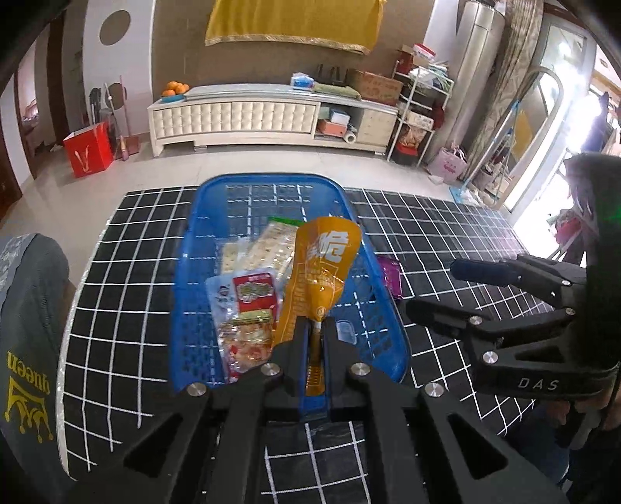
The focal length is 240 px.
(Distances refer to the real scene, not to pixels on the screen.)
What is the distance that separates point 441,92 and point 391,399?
1958 millimetres

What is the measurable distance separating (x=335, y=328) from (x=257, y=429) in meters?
0.06

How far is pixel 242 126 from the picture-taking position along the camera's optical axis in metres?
1.34

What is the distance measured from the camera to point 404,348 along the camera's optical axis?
0.550ft

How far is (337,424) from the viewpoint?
0.23 metres

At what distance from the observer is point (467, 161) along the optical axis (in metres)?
1.65

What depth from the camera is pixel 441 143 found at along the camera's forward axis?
1.59 m

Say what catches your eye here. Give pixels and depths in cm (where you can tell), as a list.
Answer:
- red bag (87, 151)
- yellow-orange snack bag (320, 268): 11.6 cm
- grey cushioned seat (27, 330)
- blue basket (272, 182): 28.7 cm
- white cabinet (241, 116): 128.2 cm
- red pack (254, 291): 24.3 cm

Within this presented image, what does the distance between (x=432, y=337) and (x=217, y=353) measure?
0.30m

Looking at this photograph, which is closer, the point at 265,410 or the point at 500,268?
the point at 265,410

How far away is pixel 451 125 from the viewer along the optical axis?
1.45 metres

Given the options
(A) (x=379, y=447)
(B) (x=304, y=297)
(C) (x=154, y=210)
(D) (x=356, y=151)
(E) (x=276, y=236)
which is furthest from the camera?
(D) (x=356, y=151)

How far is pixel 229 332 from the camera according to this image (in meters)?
0.23

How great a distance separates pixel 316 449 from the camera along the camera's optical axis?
204 millimetres

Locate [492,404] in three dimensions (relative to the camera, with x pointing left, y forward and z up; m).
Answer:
(-0.288, 0.248, -0.234)

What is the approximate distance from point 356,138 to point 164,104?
1.39m

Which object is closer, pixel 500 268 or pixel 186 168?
pixel 500 268

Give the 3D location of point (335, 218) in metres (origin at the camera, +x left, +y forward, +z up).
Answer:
(-0.011, 0.119, 0.021)
